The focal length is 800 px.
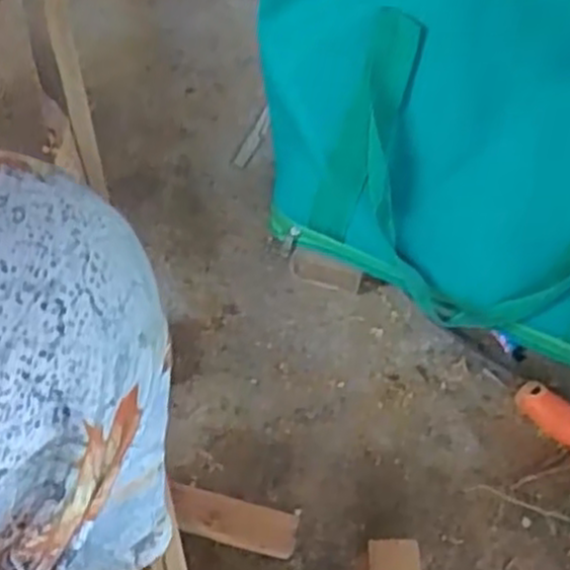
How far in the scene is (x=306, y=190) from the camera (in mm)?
765

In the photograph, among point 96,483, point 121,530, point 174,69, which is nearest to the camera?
point 96,483

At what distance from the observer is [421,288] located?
2.462 feet

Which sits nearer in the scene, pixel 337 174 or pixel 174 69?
pixel 337 174

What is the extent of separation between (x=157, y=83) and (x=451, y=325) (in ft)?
1.576

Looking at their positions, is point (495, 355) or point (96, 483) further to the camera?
point (495, 355)

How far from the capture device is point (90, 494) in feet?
1.004

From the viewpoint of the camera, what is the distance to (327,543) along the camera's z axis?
0.616 m

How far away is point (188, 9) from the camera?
1.100 metres

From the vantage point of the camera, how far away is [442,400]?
723mm

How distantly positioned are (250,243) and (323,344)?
0.479 ft

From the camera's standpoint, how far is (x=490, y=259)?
743mm

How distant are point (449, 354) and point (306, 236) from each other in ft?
0.579

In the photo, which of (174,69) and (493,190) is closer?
(493,190)

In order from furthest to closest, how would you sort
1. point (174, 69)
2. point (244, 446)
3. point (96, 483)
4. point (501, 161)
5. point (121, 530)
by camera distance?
point (174, 69) → point (501, 161) → point (244, 446) → point (121, 530) → point (96, 483)

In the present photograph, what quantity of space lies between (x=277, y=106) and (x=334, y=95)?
0.191ft

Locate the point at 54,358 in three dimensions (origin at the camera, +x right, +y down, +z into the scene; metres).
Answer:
(-0.074, 0.024, 0.251)

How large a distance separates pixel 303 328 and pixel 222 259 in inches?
4.56

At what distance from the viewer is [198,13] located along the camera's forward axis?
1103 millimetres

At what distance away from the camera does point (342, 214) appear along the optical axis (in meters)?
0.752

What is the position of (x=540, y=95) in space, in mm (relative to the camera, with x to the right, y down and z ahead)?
(210, -153, 705)

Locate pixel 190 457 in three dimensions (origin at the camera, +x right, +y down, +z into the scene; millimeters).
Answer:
(-80, 145, 654)

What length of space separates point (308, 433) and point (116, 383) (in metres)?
0.425
